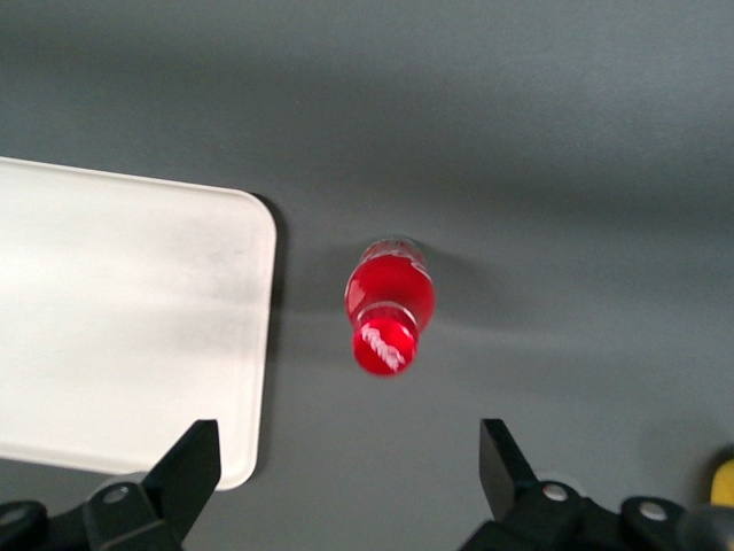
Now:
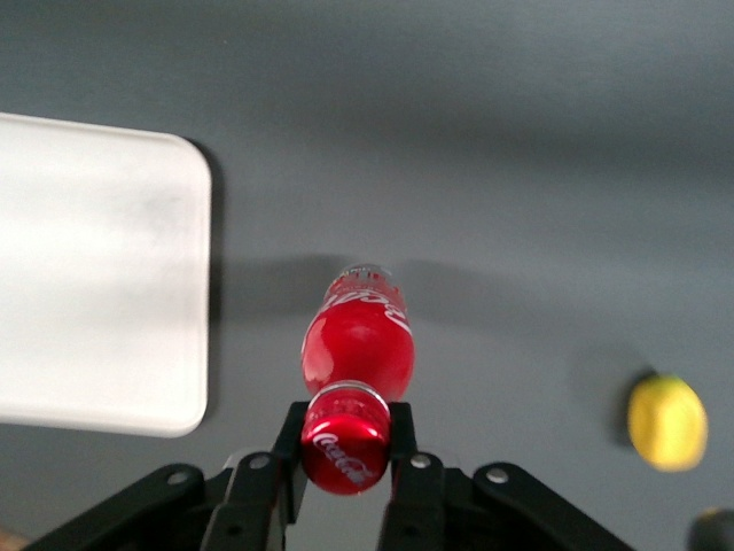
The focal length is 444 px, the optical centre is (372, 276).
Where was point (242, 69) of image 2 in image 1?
[313, 128]
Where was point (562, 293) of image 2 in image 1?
[633, 357]
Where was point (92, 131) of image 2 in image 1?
[165, 186]
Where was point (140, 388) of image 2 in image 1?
hidden
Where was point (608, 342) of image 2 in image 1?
[684, 411]
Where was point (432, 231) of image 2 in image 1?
[497, 290]
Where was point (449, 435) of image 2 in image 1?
hidden
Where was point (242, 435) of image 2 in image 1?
[291, 493]
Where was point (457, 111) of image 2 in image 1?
[525, 171]
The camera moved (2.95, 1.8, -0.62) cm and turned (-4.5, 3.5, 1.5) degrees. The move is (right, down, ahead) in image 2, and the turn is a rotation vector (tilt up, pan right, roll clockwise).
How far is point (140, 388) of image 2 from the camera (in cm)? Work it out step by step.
Same point in image 1: hidden, so can't triangulate
Depth by eye ≈ 40.2 cm
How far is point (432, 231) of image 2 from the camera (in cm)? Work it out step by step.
Same point in image 1: (497, 290)
Lens distortion: small
With the camera's turn undone = (497, 290) rotated by (4.5, -3.5, -1.5) degrees = (468, 252)
Shift in x = 468 - 432 = 36 px
Pixels from centre = 468 - 372 = 96 px
Depth = (focal length × move right - pixels from centre × move ahead) / shift = (444 × 2.95 - 96 × (-0.62)) / 36 = (1309.8 - (-59.52)) / 36 = 1369.32 / 36 = 38.0 cm
